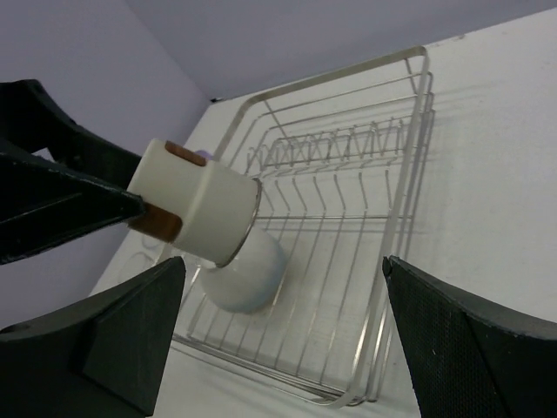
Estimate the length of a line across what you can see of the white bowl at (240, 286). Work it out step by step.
Physical span ~ 11.1 cm
Opposite edges: (209, 299), (282, 249)
Span in pixels = sqrt((282 - 209)**2 + (299 - 249)**2) = 88 px
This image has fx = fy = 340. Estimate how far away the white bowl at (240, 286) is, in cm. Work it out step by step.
Depth = focal length * physical span / span in pixels = 340 * 11.1 / 88 = 42.9 cm
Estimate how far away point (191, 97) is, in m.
0.97
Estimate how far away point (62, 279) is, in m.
0.73
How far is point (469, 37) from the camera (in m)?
0.54
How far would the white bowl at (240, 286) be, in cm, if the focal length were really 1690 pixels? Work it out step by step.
Depth = focal length * physical span / span in pixels = 1690 * 11.1 / 88 = 213.2 cm
